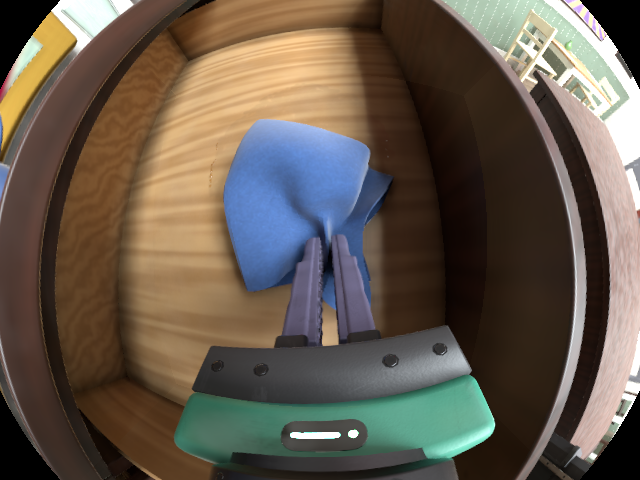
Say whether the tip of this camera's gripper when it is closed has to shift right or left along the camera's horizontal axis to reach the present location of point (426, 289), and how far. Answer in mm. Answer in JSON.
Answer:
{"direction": "right", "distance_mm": 86}

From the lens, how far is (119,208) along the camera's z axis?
20.2cm

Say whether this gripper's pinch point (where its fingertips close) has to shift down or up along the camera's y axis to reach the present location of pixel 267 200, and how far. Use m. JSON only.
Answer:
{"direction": "up", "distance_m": 0.034}

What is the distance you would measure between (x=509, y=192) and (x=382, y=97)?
190 mm

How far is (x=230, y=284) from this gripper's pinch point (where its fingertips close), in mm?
96

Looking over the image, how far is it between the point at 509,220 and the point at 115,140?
0.418 metres

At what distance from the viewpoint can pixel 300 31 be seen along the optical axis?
0.828 ft

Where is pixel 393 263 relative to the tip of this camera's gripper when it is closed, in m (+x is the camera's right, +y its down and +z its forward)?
(0.057, 0.015, 0.003)

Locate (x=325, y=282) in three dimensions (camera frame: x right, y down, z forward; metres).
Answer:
(0.004, 0.030, 0.148)

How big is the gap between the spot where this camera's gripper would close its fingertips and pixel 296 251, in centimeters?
2.4

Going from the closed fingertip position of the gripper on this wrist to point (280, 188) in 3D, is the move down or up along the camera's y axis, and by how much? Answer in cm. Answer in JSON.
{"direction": "up", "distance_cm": 4.3}

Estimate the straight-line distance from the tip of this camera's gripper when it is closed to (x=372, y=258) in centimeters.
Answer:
4.1

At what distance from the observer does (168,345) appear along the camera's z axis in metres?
0.176

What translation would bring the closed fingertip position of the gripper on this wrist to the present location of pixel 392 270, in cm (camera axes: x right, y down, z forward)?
(5.6, 2.1, 0.2)

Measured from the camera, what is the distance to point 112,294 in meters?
0.183

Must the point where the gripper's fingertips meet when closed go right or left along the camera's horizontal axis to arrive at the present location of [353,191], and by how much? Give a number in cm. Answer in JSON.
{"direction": "right", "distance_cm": 1.9}

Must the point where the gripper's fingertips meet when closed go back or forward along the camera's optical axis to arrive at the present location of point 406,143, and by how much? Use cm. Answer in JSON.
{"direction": "forward", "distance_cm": 2.2}

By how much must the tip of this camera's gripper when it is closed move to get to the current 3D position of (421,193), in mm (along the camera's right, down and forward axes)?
(89, -48, 12)

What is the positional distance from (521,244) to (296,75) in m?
0.298

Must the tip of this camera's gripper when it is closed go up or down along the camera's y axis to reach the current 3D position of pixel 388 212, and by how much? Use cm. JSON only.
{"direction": "up", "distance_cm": 2.9}
